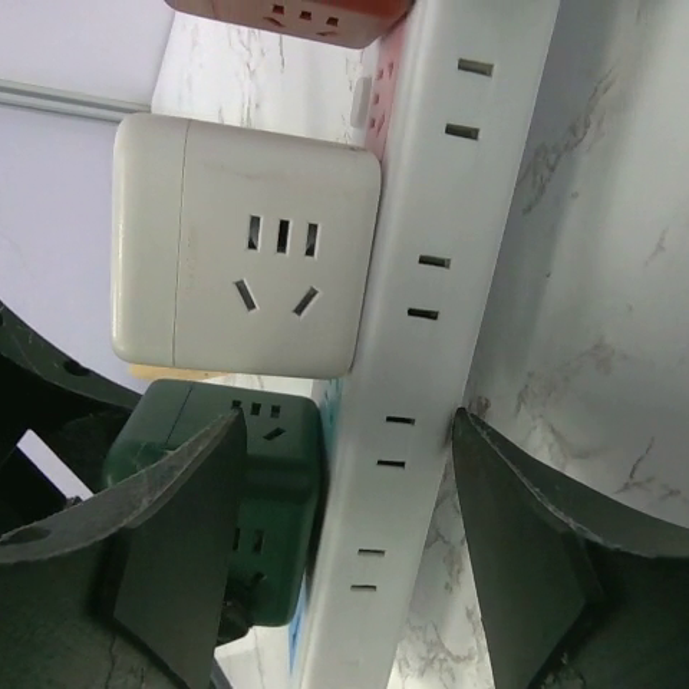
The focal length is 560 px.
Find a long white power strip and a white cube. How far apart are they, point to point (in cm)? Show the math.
Long white power strip: at (471, 58), depth ~ 11.4 cm
White cube: at (246, 226), depth ~ 12.3 cm
Gap in the image plane ~ 5.8 cm
Depth gap = 12.3 - 11.4 = 0.9 cm
Straight-line distance = sqrt(gap in the image plane**2 + depth gap**2) = sqrt(5.8**2 + 0.9**2) = 5.9 cm
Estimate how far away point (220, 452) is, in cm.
12.0
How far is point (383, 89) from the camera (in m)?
0.13
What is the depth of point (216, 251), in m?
0.12
